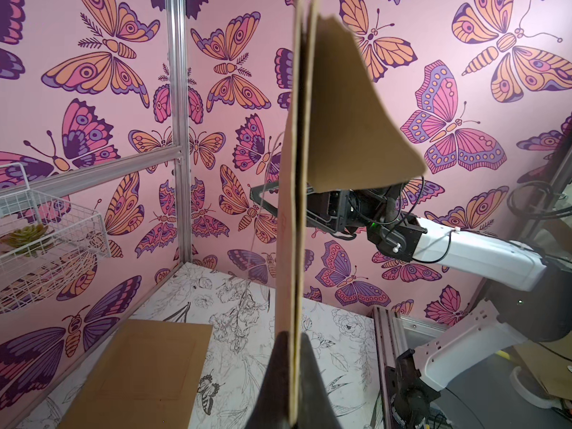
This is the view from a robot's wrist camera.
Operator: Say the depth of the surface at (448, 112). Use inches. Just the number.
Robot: 23.0
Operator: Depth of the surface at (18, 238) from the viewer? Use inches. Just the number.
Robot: 15.6
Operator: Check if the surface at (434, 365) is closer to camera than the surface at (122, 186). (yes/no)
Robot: Yes
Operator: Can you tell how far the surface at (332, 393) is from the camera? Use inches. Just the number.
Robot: 23.2
